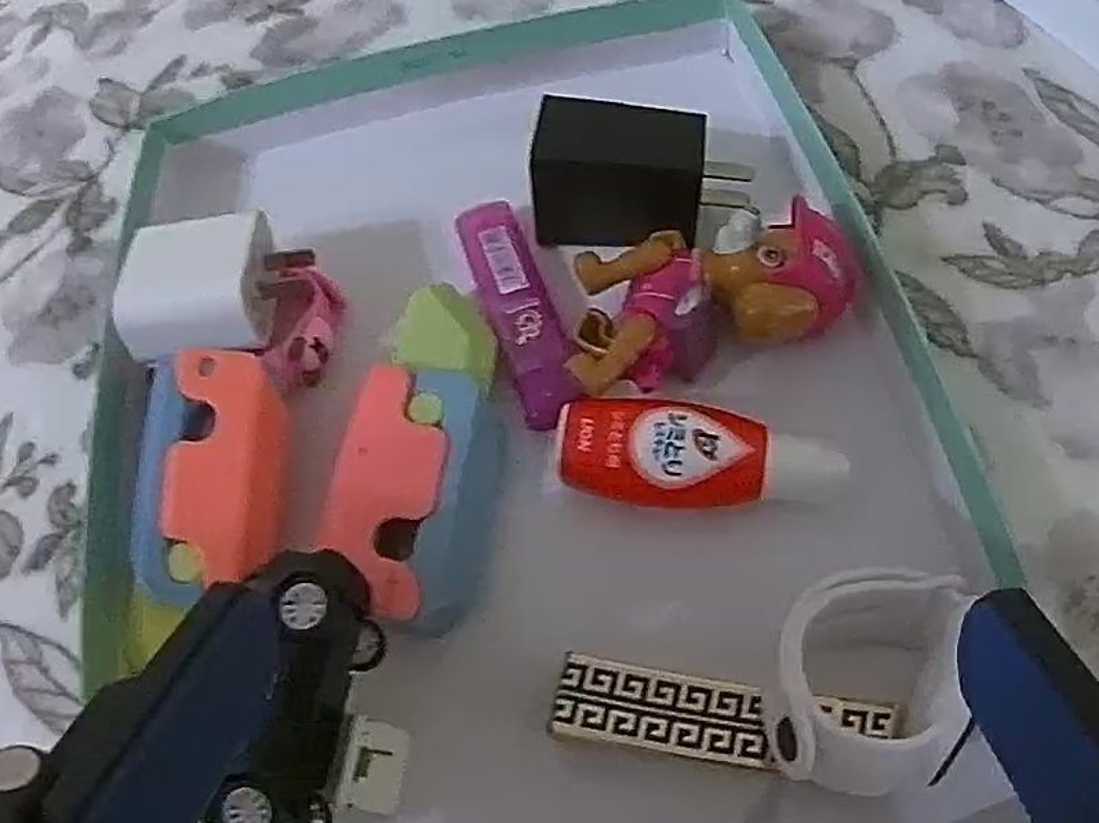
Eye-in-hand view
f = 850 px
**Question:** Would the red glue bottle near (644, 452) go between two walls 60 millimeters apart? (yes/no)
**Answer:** yes

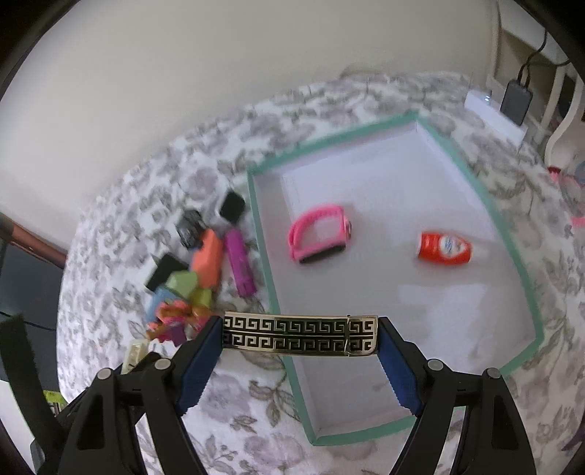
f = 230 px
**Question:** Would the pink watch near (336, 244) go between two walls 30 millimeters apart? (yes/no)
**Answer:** no

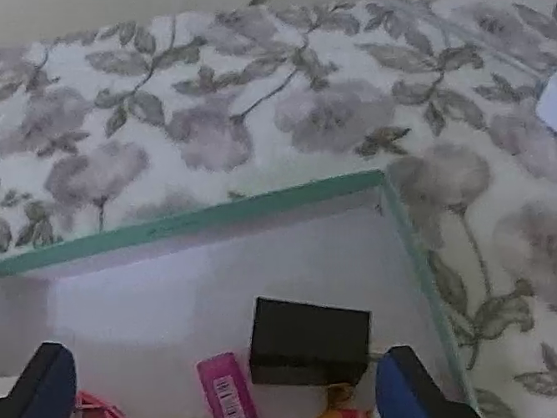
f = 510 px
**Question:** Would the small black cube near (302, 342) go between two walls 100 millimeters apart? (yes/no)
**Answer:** yes

